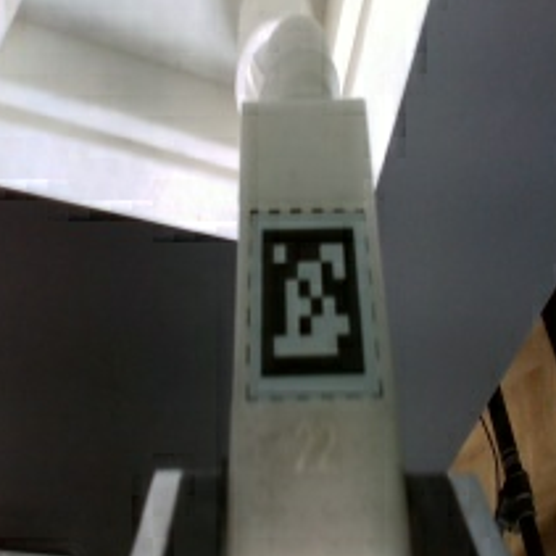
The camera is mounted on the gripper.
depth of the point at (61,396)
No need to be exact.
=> 0.29 m
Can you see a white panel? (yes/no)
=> yes
